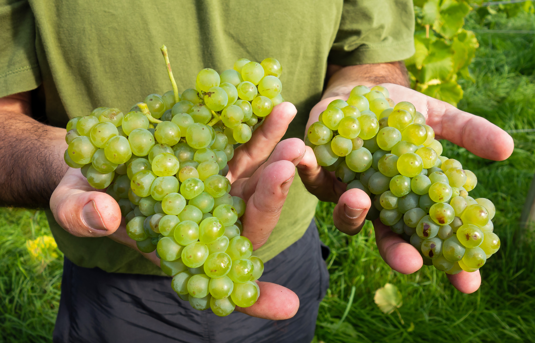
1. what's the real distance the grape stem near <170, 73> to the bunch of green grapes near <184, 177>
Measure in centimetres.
7.6 cm
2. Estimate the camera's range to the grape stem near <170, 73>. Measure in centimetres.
32.8 cm
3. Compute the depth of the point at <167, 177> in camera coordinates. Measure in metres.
0.310 m
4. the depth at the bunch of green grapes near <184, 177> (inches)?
12.3 in
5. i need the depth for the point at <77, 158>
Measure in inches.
12.1 in
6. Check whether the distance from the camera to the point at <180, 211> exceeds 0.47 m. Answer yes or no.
no
